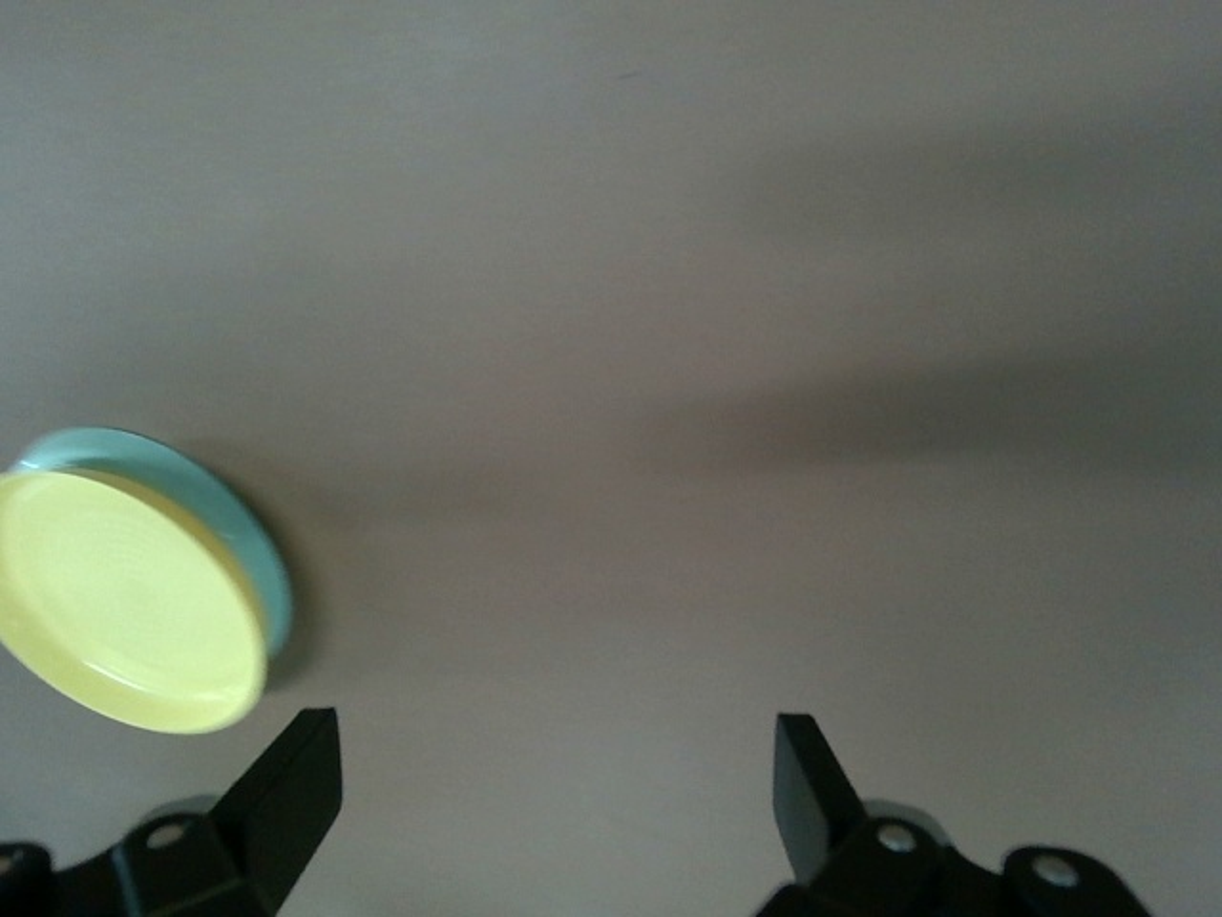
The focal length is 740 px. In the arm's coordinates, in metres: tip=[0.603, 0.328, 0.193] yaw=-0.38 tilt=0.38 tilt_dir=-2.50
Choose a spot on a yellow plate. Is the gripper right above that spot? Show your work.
Yellow plate: at (128, 610)
Spot straight below the gripper: (675, 411)
Offset right in the image ≈ -0.322 m
Offset up in the image ≈ -0.141 m
Image right, in the arm's axes = (cos(yaw), sin(yaw)) = (cos(-0.38), sin(-0.38)) = (0.929, -0.371)
Image up, in the arm's axes = (-sin(yaw), cos(yaw)) = (0.371, 0.929)
Move = offset right × image right + offset up × image up = -0.322 × (0.929, -0.371) + (-0.141) × (0.371, 0.929) = (-0.351, -0.012) m
New position = tip + move = (0.603, 0.328) + (-0.351, -0.012) = (0.252, 0.316) m
Length of the move = √((-0.351)² + (-0.012)²) = 0.351 m
Lined up (within 0.02 m)? 0.351 ≥ 0.02, so no
